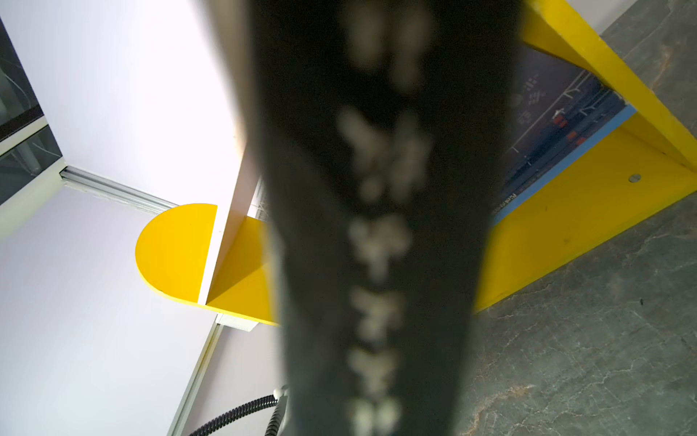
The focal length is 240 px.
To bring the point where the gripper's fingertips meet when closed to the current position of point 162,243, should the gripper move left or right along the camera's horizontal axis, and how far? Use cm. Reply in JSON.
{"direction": "left", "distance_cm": 33.4}

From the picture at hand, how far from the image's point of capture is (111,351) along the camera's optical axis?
593 mm

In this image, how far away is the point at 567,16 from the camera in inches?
5.97

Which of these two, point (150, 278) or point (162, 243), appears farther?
point (162, 243)

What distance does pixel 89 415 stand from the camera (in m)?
0.53

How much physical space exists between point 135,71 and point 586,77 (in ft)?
2.40

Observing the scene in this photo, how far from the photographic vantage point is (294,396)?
7.4 centimetres

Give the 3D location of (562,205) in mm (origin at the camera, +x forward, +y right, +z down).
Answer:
(326, 279, -6)

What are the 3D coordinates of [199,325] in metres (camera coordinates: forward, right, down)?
(0.693, -0.433, 0.304)

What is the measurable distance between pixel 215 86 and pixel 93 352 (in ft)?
2.12

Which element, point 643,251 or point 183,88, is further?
point 183,88

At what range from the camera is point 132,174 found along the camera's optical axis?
2.400 ft

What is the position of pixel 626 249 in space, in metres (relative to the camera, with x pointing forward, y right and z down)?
(0.265, 0.296, 0.040)

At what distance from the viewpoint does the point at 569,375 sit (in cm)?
27.1

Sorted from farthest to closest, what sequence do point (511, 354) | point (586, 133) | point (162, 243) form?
point (162, 243)
point (511, 354)
point (586, 133)

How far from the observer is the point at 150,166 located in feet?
2.31

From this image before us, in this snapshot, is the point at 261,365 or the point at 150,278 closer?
the point at 150,278

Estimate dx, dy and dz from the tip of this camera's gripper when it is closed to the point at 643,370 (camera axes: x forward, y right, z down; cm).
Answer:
(13.2, 27.1, 8.9)

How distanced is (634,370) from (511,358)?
4.73 inches

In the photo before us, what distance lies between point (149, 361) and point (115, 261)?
0.28 m

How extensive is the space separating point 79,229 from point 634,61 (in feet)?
3.98

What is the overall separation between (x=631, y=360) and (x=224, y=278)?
543mm

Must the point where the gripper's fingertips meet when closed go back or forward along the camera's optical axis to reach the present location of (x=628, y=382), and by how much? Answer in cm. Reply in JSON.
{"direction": "forward", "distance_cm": 13.8}

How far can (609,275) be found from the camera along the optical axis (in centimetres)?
27.0

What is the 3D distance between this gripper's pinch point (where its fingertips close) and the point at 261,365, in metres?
0.77

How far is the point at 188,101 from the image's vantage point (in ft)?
1.80

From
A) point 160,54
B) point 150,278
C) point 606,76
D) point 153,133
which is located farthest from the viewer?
point 153,133
